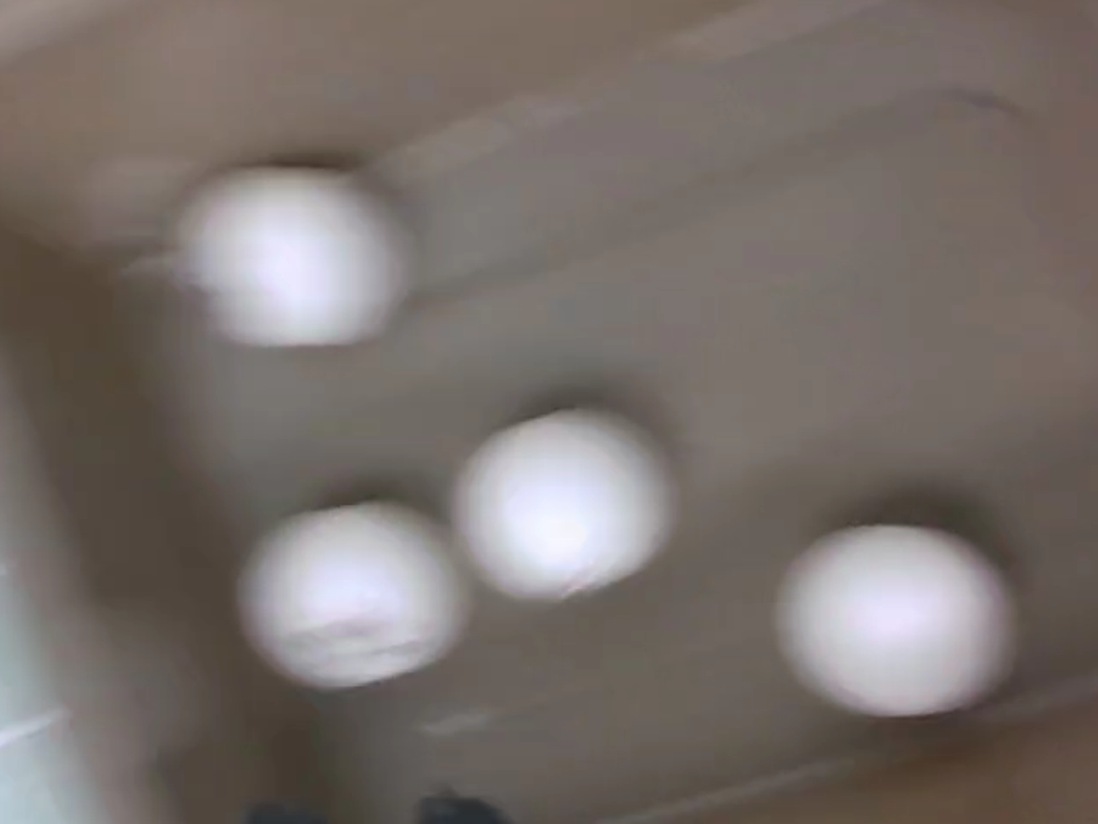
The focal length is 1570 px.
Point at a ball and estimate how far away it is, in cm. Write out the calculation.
Position in the image: (893, 589)
Opposite edges: (895, 526), (895, 715)
Span in pixels = 715 − 526 = 189 px
Physical span ≈ 4.1 cm
Distance = focal length × physical span ÷ span in pixels = 1570 × 4.1 ÷ 189 = 34.1 cm
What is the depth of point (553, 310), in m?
0.380
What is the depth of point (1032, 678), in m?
0.357
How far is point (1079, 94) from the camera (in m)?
0.364
